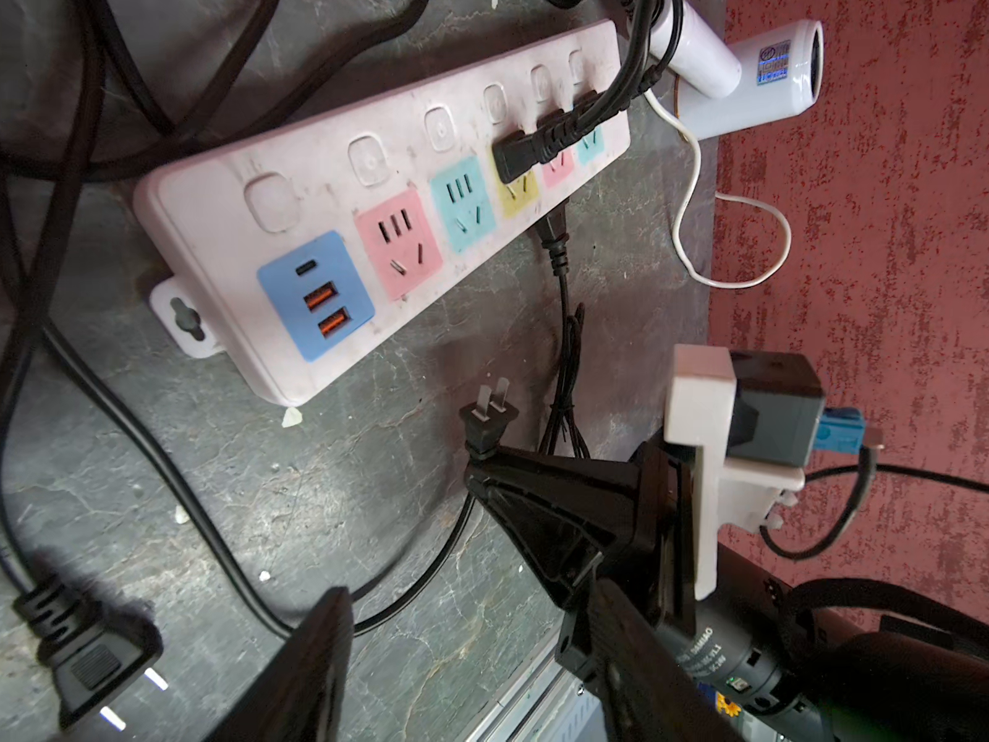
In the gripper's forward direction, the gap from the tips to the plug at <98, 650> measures 1.4 cm.
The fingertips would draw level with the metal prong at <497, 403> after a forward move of 11.5 cm.
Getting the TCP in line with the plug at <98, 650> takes 11.3 cm to the left and 4.1 cm down.
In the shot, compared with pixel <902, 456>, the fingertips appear lower.
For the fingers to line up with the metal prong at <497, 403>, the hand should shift 1.3 cm to the right.
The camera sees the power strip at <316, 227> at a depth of 14.7 cm.
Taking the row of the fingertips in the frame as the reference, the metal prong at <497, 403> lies above it.
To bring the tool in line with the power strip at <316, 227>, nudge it left.
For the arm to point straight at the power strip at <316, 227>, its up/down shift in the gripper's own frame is 6.3 cm up.
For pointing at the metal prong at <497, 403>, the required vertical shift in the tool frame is down.
